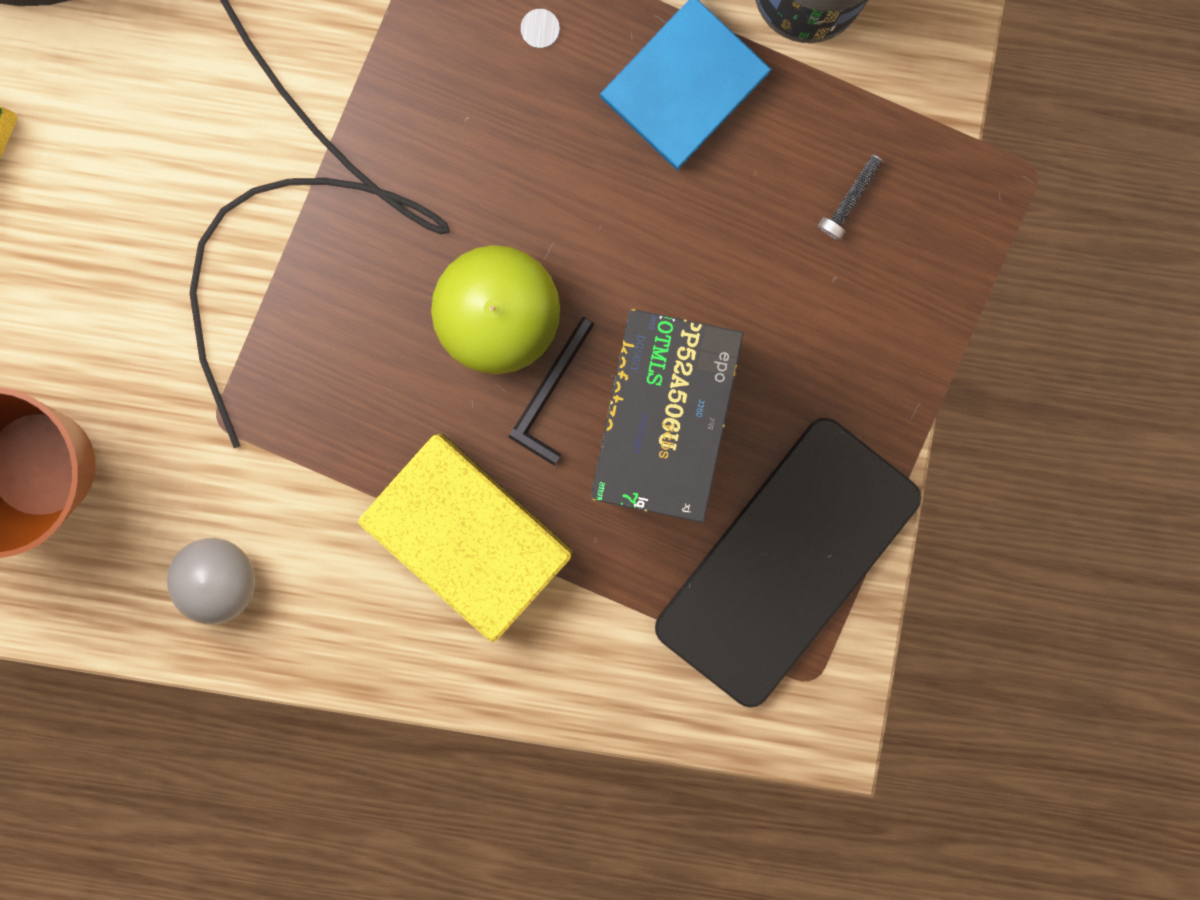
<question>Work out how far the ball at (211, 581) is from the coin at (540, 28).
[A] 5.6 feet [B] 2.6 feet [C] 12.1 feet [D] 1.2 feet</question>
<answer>D</answer>
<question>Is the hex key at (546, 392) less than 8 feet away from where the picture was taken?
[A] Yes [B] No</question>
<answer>A</answer>
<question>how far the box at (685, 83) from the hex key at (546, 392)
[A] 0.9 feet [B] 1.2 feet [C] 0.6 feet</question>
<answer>C</answer>
